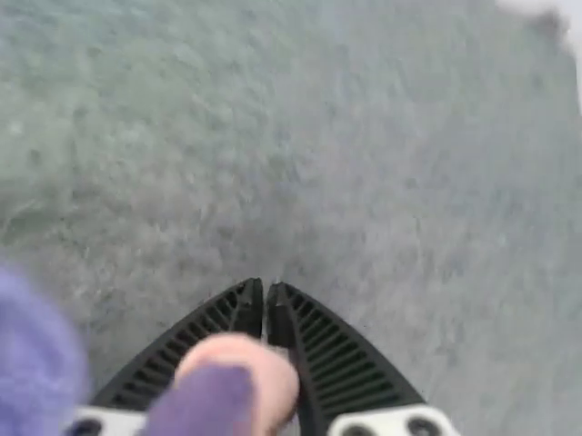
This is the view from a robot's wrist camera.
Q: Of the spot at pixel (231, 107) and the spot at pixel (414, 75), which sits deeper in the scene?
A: The spot at pixel (414, 75)
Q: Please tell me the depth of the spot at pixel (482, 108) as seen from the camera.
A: Roughly 13 inches
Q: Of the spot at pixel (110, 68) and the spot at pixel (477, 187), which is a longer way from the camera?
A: The spot at pixel (477, 187)
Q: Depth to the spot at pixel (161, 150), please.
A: Roughly 9 inches
